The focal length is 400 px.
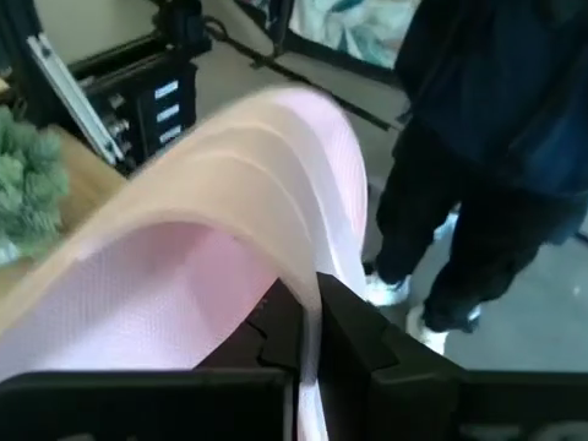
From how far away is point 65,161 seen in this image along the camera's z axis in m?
0.446

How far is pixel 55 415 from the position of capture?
3.4cm

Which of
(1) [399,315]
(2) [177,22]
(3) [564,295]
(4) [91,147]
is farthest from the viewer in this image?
(3) [564,295]

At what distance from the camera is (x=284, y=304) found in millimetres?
83

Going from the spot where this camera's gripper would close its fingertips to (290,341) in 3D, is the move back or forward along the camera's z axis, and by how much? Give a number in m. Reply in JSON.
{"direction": "back", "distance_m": 0.043}

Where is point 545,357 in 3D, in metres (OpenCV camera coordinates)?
(0.855, 0.465, 1.377)

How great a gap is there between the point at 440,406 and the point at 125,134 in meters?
0.621

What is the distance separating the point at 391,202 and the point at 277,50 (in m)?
1.638

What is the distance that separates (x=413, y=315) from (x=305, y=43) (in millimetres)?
1590

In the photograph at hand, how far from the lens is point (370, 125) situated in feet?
6.537

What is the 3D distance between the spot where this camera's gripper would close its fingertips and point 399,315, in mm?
1275

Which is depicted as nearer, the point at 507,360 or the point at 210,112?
the point at 507,360

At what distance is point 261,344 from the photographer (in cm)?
6.5

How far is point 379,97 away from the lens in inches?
85.14

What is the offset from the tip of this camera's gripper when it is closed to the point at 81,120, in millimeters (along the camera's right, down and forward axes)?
(-248, -134, 332)

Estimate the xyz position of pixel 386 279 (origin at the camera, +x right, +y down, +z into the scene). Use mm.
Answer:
(284, 184, 1242)

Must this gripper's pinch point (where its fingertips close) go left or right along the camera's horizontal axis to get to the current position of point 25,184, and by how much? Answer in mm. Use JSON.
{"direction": "left", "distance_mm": 207}

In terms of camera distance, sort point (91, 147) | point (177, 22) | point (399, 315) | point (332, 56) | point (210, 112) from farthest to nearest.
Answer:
point (332, 56)
point (210, 112)
point (399, 315)
point (177, 22)
point (91, 147)

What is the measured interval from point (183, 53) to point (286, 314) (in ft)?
2.009

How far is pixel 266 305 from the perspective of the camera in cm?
8.2

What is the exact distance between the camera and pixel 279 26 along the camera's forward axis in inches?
85.95

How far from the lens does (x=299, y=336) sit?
0.229 feet

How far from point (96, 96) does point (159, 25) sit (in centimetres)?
16.9

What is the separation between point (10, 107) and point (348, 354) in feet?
1.816

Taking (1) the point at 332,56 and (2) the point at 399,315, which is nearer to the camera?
(2) the point at 399,315

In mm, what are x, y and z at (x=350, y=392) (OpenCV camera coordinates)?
(10, 30, 70)
